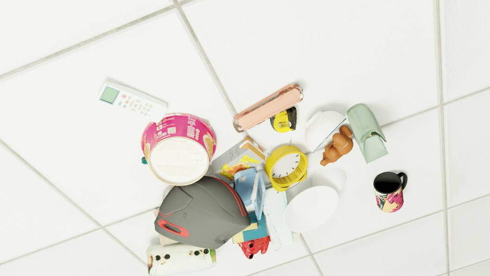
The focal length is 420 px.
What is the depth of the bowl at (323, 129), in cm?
103.8
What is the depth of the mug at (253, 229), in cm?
125.8
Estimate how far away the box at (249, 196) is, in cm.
114.5
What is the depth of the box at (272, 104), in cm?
99.9
